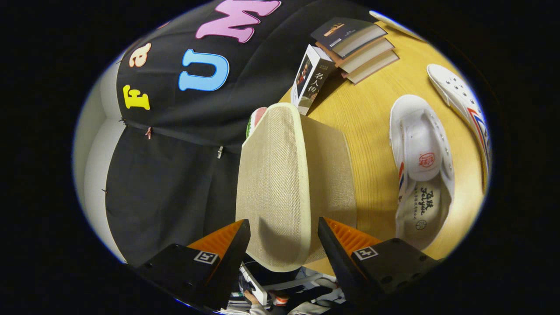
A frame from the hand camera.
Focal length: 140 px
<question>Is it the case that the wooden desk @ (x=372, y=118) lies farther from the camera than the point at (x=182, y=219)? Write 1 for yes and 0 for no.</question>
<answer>0</answer>
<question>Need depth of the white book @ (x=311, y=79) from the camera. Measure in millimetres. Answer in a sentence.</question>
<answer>The camera sees the white book @ (x=311, y=79) at a depth of 291 mm.</answer>
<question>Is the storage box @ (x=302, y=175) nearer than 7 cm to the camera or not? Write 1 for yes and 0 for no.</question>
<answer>0</answer>
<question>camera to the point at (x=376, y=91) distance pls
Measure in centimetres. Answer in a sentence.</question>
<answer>The distance between the lens and the point at (x=376, y=91) is 22.9 cm.</answer>
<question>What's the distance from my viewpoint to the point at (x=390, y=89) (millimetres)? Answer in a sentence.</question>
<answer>In camera coordinates, the point at (x=390, y=89) has a depth of 194 mm.</answer>
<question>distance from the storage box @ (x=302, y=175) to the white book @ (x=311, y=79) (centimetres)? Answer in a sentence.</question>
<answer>distance from the storage box @ (x=302, y=175) to the white book @ (x=311, y=79) is roughly 29.2 cm</answer>
